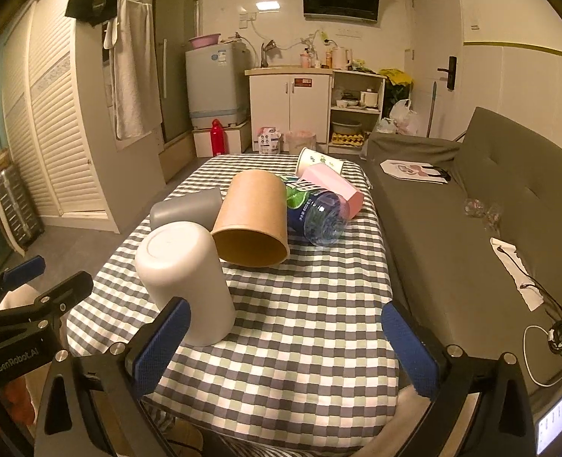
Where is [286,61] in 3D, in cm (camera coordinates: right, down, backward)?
(4.4, -168.7, -191.2)

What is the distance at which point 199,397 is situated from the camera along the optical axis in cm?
15.1

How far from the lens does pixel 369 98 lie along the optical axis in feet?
5.963

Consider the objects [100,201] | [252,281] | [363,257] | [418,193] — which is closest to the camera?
[252,281]

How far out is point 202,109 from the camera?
6.031ft

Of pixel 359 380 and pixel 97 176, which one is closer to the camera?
pixel 359 380

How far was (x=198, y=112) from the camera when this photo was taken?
6.084 feet

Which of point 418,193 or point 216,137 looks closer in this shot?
point 418,193

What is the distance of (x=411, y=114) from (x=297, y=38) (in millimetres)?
1339

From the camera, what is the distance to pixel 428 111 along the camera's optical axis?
1446 mm

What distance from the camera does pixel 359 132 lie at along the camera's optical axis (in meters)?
2.012

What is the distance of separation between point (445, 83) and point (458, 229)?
4.171 ft

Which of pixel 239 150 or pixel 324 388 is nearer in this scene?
pixel 324 388

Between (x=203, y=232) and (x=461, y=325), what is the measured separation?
1.858 ft

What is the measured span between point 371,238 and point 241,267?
18.5cm

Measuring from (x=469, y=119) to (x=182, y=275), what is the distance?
1.582 m

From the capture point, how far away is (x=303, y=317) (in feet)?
0.729

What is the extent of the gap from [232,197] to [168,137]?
72.49 inches

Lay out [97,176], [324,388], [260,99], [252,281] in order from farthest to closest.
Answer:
1. [260,99]
2. [97,176]
3. [252,281]
4. [324,388]

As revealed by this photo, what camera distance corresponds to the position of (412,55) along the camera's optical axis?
4.935 ft

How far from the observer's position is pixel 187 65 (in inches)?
61.74

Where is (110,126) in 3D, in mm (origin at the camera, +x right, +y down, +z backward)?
(-983, -593, -976)

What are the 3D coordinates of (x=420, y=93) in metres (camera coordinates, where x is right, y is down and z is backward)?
(1.215, -1.202, -1.521)
